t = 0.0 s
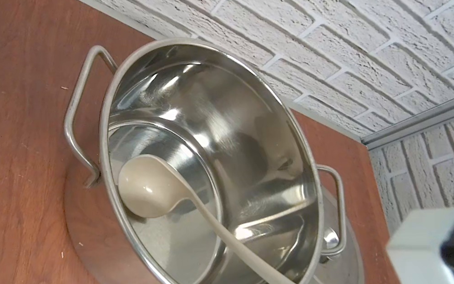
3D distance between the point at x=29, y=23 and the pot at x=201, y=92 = 26.4cm
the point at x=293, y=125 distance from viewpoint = 39.6cm
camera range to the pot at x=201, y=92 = 40.3cm
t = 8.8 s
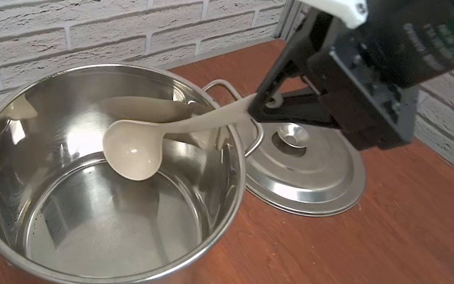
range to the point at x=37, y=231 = 35.4cm
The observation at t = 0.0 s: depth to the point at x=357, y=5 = 57.2cm
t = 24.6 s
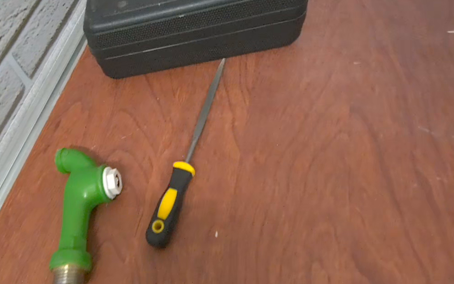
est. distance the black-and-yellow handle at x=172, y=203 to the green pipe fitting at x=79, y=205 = 6.8cm
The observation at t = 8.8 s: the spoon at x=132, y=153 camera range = 40.4cm
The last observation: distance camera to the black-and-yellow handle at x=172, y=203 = 21.4cm
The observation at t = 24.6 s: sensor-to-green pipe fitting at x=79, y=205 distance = 20.7cm
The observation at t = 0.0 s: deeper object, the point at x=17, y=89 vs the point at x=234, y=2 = the point at x=234, y=2
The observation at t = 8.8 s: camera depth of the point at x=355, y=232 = 50.5cm
